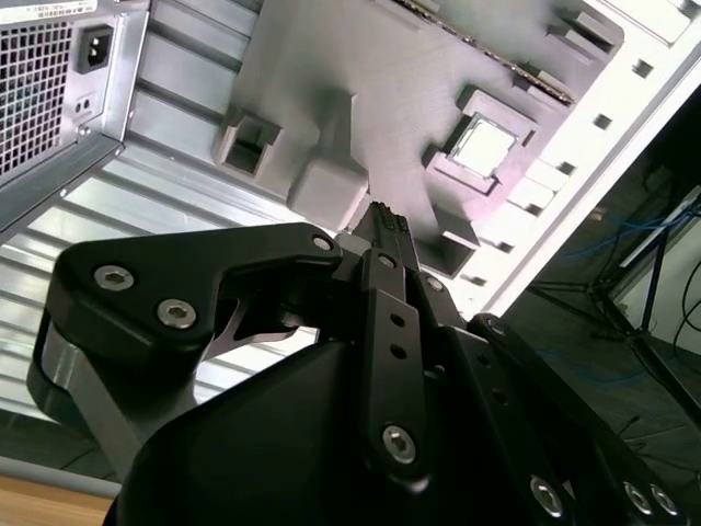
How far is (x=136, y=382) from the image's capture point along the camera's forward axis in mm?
73

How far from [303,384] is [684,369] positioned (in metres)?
1.95

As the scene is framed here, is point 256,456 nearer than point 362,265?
Yes

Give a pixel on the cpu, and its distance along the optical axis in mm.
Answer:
(482, 146), 307 mm

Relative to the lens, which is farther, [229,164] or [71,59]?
[229,164]

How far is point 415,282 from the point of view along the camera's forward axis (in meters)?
0.13

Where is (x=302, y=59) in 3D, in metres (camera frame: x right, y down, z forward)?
(-0.031, -0.134, 0.288)

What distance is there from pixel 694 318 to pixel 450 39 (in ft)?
5.08

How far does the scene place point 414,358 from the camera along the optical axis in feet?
0.28

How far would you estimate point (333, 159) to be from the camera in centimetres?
18.3

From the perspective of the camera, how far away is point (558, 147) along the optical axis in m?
0.33

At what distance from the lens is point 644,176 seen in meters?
1.24

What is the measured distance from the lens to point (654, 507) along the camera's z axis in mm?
77

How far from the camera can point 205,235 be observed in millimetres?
98

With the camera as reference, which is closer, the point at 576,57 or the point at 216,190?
the point at 576,57

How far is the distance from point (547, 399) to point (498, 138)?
243mm

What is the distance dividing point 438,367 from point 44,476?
110.6cm

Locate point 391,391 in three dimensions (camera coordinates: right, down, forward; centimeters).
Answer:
(0.7, 2.3, 7.5)
